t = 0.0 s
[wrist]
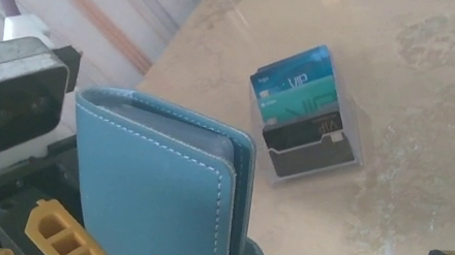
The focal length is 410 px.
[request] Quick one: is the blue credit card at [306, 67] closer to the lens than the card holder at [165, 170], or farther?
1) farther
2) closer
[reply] 1
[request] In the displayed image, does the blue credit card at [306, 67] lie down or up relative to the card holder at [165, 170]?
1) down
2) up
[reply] 2
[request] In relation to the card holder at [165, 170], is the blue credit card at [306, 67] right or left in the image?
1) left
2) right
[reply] 2
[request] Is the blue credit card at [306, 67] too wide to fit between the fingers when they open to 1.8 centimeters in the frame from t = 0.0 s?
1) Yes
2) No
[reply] 1
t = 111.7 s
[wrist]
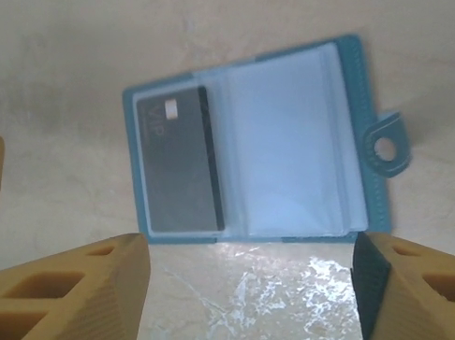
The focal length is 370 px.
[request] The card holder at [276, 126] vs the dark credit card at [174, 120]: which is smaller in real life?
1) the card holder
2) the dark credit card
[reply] 2
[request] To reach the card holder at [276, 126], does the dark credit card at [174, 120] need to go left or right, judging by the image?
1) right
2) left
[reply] 1
